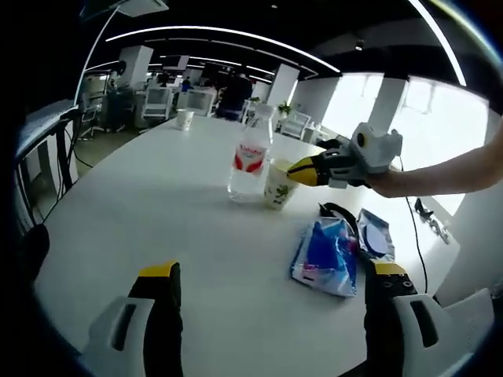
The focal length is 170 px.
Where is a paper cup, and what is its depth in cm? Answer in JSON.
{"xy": [280, 188], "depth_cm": 29.5}
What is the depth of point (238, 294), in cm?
15.7
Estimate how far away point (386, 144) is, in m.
0.194
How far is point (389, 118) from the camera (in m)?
2.154
